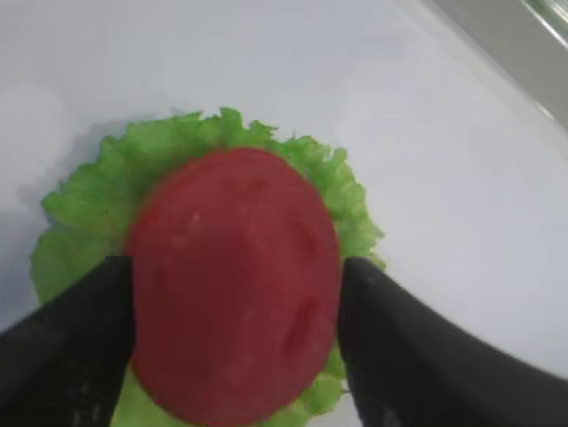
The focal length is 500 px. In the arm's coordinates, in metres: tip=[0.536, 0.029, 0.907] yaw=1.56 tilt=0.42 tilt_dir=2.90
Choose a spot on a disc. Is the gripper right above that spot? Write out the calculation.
Disc: pixel (231, 288)
Spot straight below the gripper: (237, 293)
Offset right in the image ≈ -0.002 m
Offset up in the image ≈ 0.001 m
Image right, in the arm's axes = (cos(yaw), sin(yaw)) = (cos(1.56), sin(1.56)) = (0.011, 1.000)
Image up, in the arm's axes = (-sin(yaw), cos(yaw)) = (-1.000, 0.011)
Move = offset right × image right + offset up × image up = -0.002 × (0.011, 1.000) + 0.001 × (-1.000, 0.011) = (-0.001, -0.002) m
Target = tip + move = (0.536, 0.029) + (-0.001, -0.002) = (0.535, 0.027) m
Distance to move = √((-0.001)² + (-0.002)²) = 0.002 m
Lined up (within 0.02 m)? 0.002 < 0.02, so yes
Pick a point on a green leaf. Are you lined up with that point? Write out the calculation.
Green leaf: pixel (77, 227)
Spot straight below the gripper: (237, 293)
Offset right in the image ≈ -0.047 m
Offset up in the image ≈ 0.013 m
Image right, in the arm's axes = (cos(yaw), sin(yaw)) = (cos(1.56), sin(1.56)) = (0.011, 1.000)
Image up, in the arm's axes = (-sin(yaw), cos(yaw)) = (-1.000, 0.011)
Move = offset right × image right + offset up × image up = -0.047 × (0.011, 1.000) + 0.013 × (-1.000, 0.011) = (-0.014, -0.047) m
Target = tip + move = (0.536, 0.029) + (-0.014, -0.047) = (0.522, -0.018) m
Distance to move = √((-0.014)² + (-0.047)²) = 0.049 m
Lined up (within 0.02 m)? 0.049 ≥ 0.02, so no
